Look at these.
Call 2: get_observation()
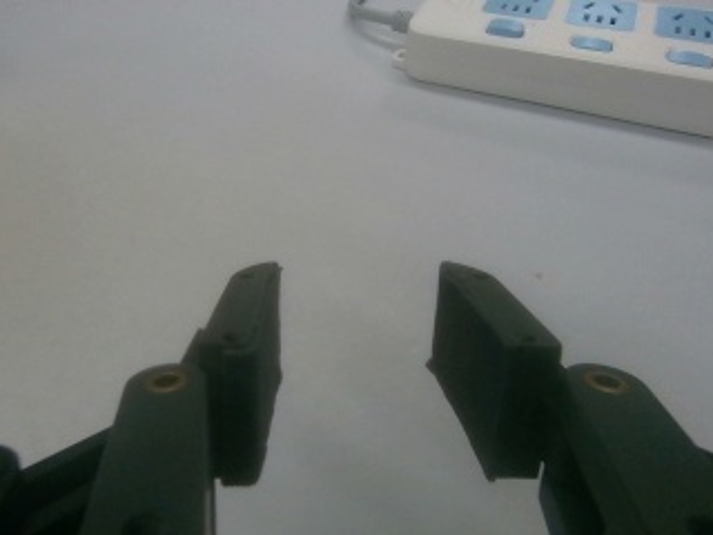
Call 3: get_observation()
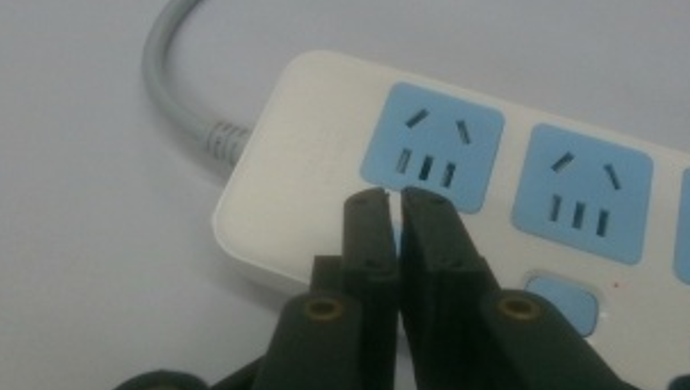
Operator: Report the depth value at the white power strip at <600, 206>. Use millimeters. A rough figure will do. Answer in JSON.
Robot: {"estimate_mm": 130}
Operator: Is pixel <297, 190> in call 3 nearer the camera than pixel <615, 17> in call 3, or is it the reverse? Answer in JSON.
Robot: {"estimate": "pixel <297, 190> in call 3"}
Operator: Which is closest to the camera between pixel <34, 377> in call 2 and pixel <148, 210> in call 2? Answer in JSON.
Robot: {"estimate": "pixel <34, 377> in call 2"}
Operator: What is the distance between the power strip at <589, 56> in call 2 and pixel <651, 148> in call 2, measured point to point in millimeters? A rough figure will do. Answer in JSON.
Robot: {"estimate_mm": 53}
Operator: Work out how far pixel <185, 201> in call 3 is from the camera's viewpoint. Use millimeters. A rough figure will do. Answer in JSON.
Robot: {"estimate_mm": 166}
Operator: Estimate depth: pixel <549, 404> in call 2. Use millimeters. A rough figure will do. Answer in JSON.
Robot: {"estimate_mm": 73}
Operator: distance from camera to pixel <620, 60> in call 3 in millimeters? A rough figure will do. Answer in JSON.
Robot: {"estimate_mm": 188}
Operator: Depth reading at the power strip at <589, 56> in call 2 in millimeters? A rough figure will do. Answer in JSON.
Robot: {"estimate_mm": 239}
